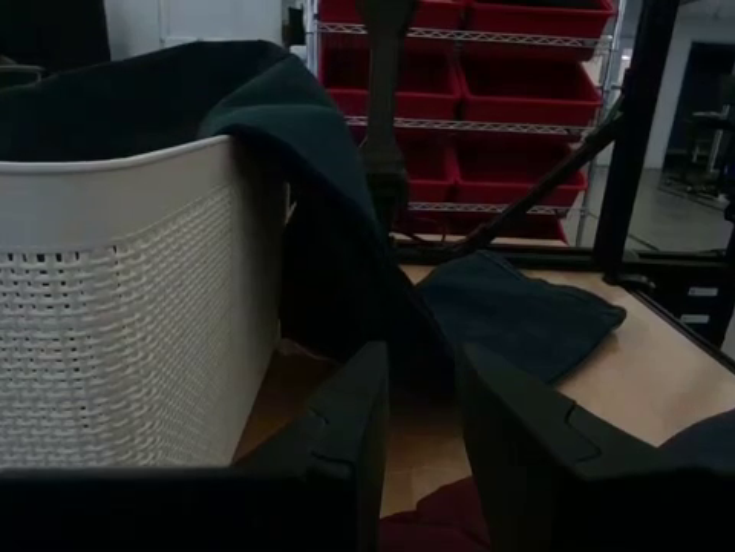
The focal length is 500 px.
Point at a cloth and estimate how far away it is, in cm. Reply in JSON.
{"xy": [541, 322], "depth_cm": 58.3}
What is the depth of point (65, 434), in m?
0.189
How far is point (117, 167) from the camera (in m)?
0.152
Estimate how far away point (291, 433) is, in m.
0.067
